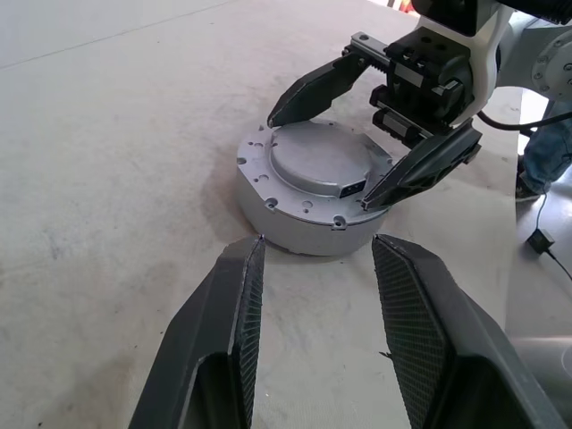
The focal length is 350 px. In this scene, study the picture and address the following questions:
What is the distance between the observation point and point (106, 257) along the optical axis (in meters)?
0.17

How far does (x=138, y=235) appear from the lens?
0.583ft

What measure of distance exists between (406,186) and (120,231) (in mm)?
144

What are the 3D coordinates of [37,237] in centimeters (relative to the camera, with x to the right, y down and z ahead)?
(-11.9, 1.0, 16.7)

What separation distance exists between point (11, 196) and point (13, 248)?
0.04 meters

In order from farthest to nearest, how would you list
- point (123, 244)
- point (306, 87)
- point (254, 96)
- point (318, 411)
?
point (254, 96)
point (306, 87)
point (123, 244)
point (318, 411)

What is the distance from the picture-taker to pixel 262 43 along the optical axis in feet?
1.23

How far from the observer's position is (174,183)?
207 mm

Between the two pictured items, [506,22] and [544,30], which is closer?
[506,22]

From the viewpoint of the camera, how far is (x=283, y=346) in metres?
0.15

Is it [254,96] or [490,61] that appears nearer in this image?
[490,61]

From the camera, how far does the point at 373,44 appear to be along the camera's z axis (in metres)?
0.20

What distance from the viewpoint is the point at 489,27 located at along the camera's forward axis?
17.2 centimetres

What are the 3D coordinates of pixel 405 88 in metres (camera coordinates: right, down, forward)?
(0.068, -0.073, 0.201)

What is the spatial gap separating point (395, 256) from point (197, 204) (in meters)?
0.14

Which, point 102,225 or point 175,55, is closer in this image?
point 102,225

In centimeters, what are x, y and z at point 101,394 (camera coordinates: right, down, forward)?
(-6.8, 6.5, 12.8)

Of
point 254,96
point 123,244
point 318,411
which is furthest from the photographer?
point 254,96

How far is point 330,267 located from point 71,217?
0.14 metres

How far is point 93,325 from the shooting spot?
0.14 m

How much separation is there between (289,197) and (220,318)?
0.376ft

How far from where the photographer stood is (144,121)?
0.800 feet

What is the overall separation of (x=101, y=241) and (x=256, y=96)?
18.1cm
